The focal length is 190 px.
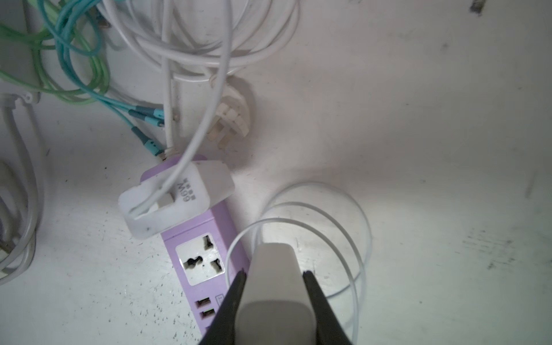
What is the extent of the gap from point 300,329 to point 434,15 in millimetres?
232

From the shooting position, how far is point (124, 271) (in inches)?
7.89

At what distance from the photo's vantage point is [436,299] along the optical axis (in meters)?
0.17

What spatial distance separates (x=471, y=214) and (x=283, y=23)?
0.733ft

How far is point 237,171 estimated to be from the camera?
184 millimetres

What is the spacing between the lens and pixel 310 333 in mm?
61

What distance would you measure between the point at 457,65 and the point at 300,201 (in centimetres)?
16.9

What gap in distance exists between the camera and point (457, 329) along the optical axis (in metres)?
0.17

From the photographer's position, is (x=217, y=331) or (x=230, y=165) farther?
(x=230, y=165)

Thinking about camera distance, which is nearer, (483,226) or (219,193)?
(219,193)

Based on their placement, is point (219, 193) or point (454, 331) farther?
point (454, 331)

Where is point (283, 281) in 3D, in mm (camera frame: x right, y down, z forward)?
(3, 40, 74)

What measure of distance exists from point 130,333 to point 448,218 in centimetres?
32.7

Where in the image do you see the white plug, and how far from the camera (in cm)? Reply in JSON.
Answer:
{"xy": [273, 298], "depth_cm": 6.3}

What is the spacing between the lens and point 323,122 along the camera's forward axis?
0.570 ft

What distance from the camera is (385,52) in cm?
16.6

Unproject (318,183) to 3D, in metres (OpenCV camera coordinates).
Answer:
(0.040, 0.012, 0.177)

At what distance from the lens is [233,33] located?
0.18 meters
